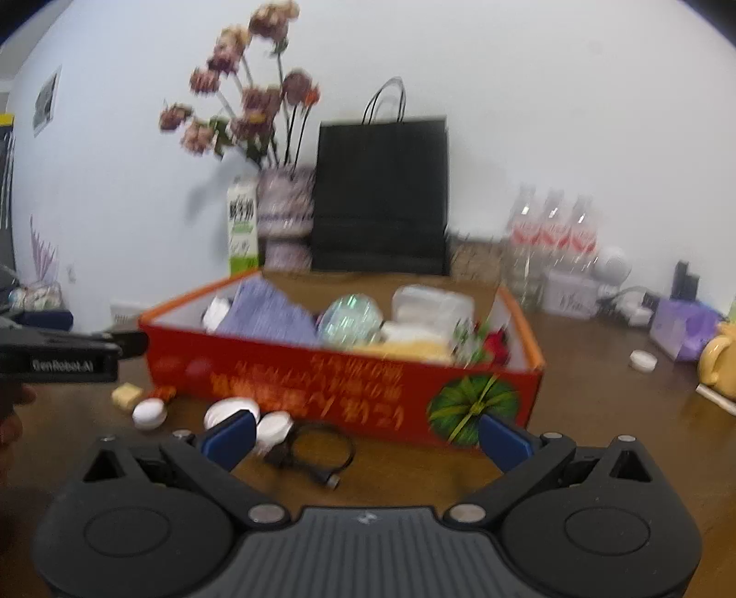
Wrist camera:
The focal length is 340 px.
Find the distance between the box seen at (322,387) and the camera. 229 millimetres
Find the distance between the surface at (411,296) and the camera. 376 millimetres
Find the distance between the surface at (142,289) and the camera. 1016 millimetres
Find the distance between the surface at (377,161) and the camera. 575 millimetres
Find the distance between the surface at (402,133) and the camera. 542 millimetres
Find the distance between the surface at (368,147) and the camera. 573 millimetres
